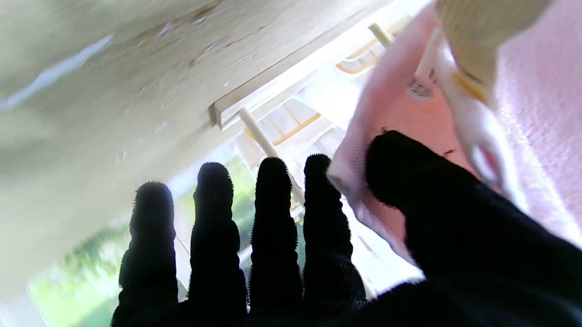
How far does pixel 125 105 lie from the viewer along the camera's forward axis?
196 millimetres

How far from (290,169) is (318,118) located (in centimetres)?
15.0

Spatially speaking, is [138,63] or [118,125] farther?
[118,125]

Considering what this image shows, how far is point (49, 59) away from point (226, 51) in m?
0.129

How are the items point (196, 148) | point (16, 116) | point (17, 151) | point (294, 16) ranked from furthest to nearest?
point (196, 148), point (294, 16), point (17, 151), point (16, 116)

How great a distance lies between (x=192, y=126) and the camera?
0.323 m

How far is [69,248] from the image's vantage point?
421mm

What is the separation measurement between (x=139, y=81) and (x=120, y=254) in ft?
1.412

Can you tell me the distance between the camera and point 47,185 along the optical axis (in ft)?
0.723

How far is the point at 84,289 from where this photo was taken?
45.0 cm

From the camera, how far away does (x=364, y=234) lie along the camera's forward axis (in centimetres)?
58.2

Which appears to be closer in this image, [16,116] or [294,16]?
[16,116]

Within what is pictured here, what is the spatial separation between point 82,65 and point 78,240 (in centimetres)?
40.6

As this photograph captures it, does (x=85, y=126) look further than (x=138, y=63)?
Yes

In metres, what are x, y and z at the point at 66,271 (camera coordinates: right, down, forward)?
(-0.393, 0.196, 0.448)

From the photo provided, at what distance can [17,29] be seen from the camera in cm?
10.1

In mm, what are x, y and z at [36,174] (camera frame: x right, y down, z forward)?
(-197, 8, 197)

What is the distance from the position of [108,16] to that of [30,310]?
0.575m

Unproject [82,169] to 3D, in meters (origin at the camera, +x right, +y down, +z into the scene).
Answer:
(-0.190, 0.004, 0.236)

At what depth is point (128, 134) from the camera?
0.783ft

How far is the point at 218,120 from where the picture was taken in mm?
346

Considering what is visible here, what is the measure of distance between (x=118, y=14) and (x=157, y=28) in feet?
0.088

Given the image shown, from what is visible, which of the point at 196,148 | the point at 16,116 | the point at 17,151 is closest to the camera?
the point at 16,116
